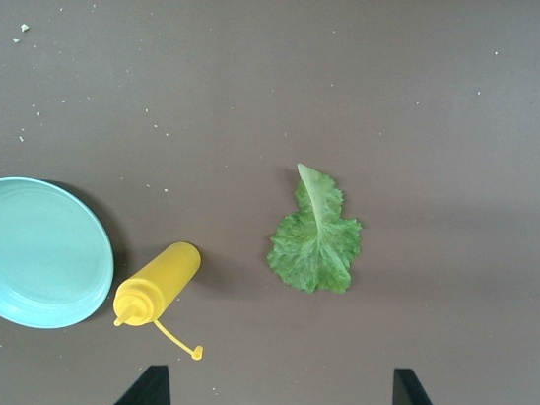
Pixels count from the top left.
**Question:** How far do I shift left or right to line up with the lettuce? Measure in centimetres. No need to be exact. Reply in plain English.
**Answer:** Roughly 2 centimeters to the right.

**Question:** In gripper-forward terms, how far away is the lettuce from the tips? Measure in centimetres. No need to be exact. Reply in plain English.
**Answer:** 31 centimeters forward.

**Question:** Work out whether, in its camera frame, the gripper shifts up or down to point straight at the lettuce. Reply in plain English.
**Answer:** Camera frame says up.

